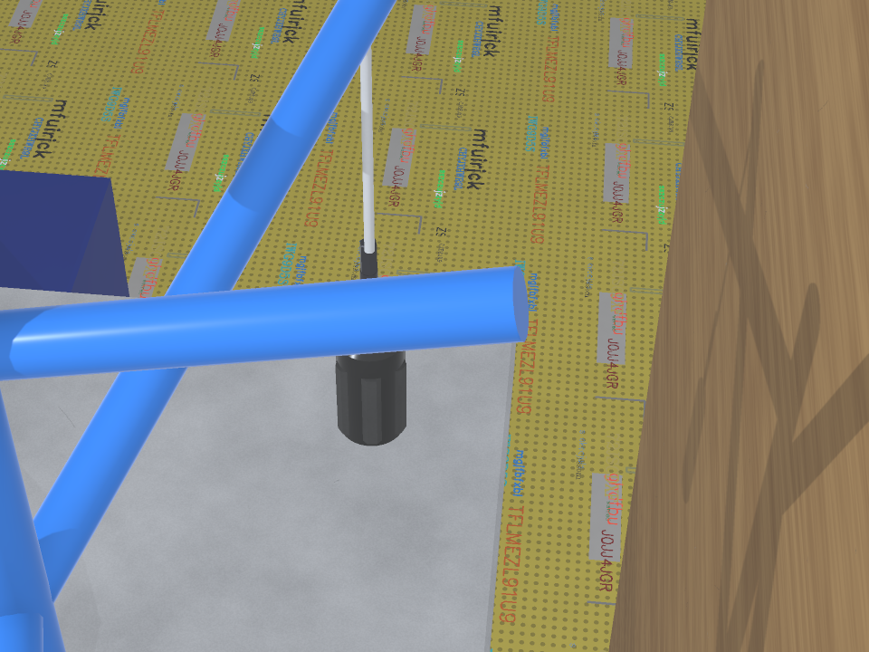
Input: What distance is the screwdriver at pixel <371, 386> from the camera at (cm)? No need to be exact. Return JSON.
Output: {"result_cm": 47}
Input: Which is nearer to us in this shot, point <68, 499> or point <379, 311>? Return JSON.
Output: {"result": "point <379, 311>"}
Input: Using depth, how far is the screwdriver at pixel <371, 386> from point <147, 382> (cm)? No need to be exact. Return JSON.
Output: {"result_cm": 13}
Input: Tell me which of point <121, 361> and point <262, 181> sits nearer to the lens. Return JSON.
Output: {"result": "point <121, 361>"}
